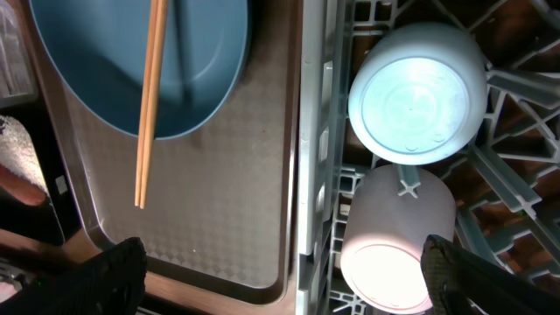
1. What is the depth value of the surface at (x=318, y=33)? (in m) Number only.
0.131
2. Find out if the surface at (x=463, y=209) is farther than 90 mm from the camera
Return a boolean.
True
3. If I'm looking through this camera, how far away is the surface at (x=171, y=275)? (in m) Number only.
0.383
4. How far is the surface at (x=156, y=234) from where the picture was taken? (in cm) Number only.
37.0
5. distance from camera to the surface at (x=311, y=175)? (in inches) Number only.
6.3
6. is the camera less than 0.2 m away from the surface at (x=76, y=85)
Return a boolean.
False
